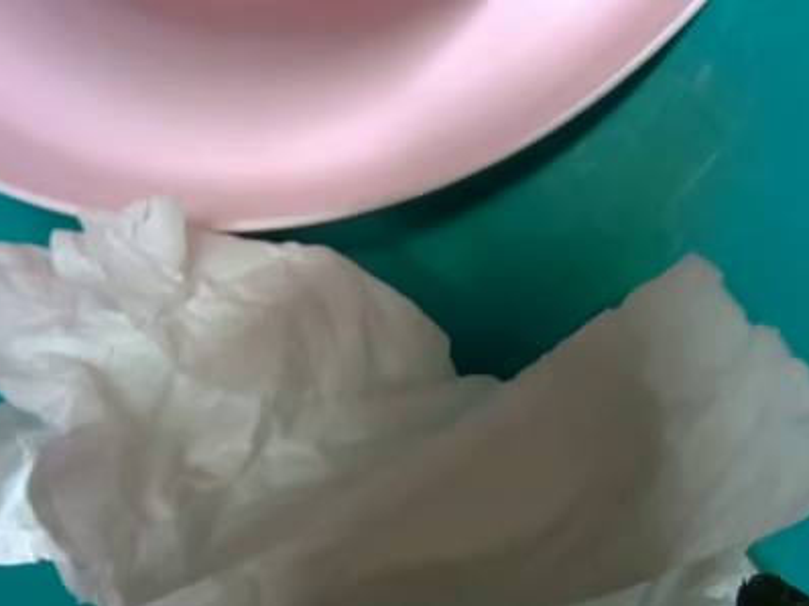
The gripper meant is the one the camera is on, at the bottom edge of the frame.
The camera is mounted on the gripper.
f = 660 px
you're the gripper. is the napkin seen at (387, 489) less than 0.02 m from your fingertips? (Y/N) N
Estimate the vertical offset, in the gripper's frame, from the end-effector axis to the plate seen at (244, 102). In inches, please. 2.5 up
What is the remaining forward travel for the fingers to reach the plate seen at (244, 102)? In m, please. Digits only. 0.044
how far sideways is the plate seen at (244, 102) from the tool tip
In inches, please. 1.5 to the left
